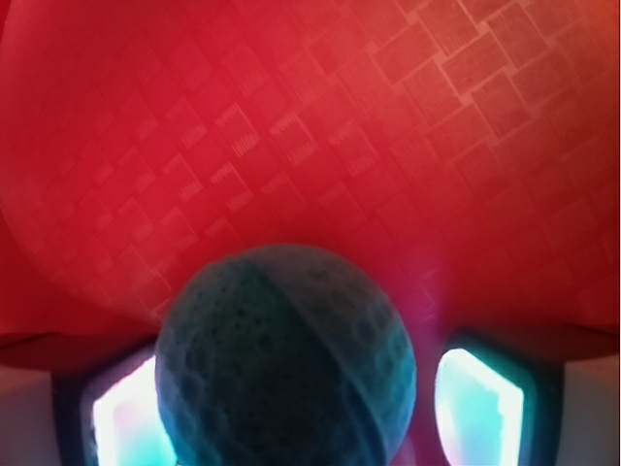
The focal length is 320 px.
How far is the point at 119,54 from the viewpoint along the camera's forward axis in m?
0.08

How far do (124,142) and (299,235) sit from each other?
55 mm

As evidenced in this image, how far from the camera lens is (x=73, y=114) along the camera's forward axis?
0.286 feet

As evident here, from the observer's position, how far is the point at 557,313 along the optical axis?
0.07 meters

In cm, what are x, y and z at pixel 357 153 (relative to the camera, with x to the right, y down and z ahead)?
(1.5, -2.0, 7.6)

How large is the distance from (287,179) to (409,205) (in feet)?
0.10

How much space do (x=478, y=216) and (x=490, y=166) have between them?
0.038 feet

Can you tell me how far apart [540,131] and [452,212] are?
0.03 m

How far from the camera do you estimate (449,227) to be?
0.07m

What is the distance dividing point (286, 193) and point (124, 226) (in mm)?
49

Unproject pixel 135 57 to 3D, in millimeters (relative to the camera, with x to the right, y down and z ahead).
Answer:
(-42, -48, 81)

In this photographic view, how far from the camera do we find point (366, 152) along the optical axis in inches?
2.98

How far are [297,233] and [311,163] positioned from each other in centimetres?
1.8

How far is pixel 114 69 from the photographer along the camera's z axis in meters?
0.08

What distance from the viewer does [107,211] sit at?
91 mm

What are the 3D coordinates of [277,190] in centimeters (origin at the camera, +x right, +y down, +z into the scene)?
(-0.4, -1.2, 8.1)

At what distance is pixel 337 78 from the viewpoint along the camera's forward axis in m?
0.07

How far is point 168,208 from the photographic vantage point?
0.289 ft
